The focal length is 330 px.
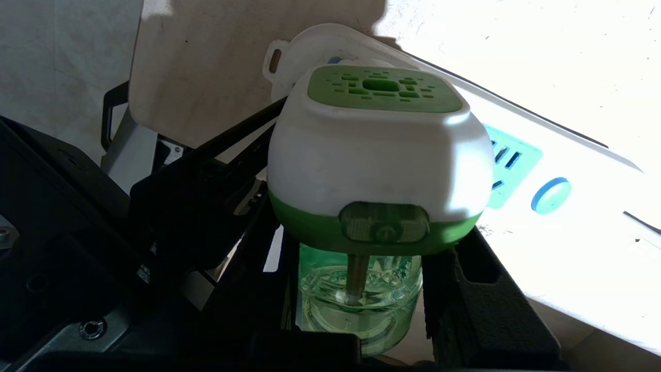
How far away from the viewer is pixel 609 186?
15.7 cm

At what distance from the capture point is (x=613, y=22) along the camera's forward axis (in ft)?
0.454

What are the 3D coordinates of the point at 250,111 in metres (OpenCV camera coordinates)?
(-0.042, -0.039, 0.172)

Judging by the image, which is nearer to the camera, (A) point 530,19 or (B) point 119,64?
(A) point 530,19

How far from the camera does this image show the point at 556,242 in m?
0.194

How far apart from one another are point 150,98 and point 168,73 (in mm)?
20

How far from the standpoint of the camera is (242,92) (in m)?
0.167

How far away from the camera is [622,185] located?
157 mm

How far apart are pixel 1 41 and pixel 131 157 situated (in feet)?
1.981

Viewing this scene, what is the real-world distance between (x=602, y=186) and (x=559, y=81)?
0.056 meters

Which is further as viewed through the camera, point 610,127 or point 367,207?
point 610,127

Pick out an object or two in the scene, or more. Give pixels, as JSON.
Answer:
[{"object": "power strip", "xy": [568, 217]}]

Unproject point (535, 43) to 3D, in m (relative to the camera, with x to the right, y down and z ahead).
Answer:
(0.092, -0.064, 0.144)

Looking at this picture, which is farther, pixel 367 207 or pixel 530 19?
pixel 530 19

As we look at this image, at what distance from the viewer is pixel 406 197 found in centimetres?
7.4

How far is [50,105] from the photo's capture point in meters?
1.014

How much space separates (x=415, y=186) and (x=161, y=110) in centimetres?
15.8

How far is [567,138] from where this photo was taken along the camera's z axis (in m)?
0.146
